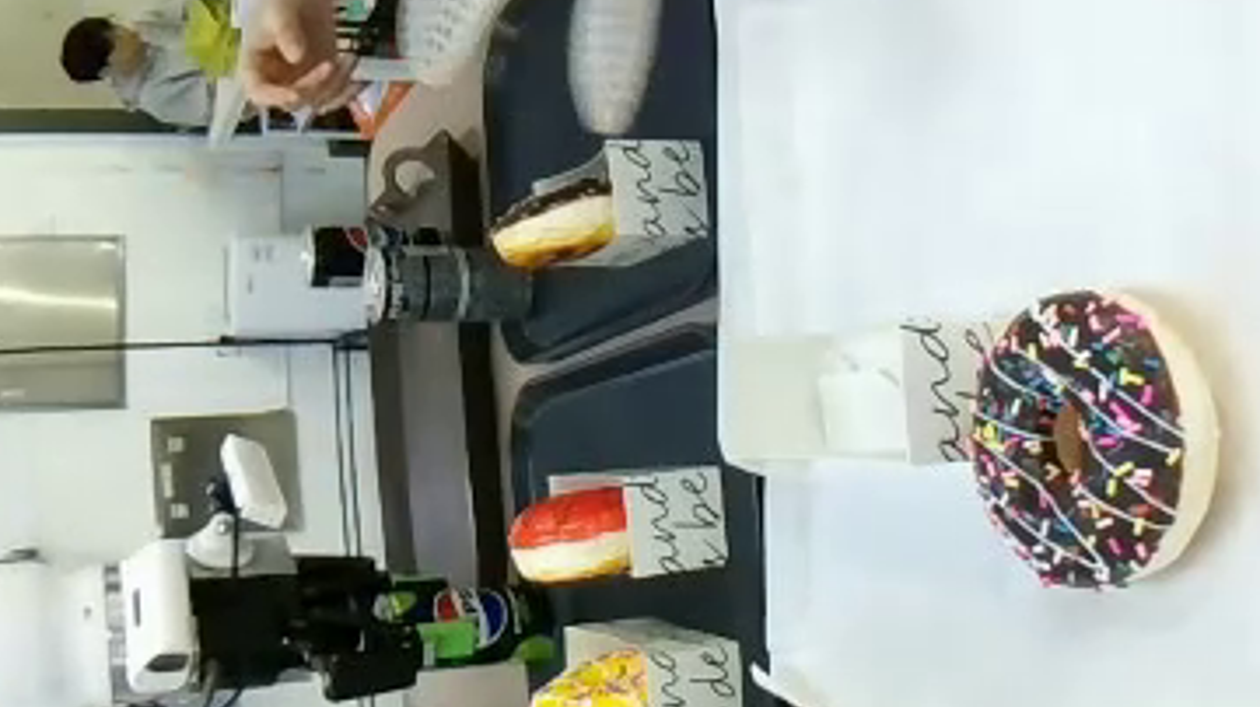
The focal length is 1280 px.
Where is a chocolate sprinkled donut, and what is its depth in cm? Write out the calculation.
Location: (1090, 435)
Edges: (1090, 292), (1090, 586)
Apparent span = 586 - 292 = 294 px
Actual span ~ 9.1 cm
Distance = focal length * actual span / apparent span = 1280 * 9.1 / 294 = 39.6 cm
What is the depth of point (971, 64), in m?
0.443
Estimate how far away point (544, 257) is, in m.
0.683
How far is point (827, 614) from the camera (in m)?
0.533
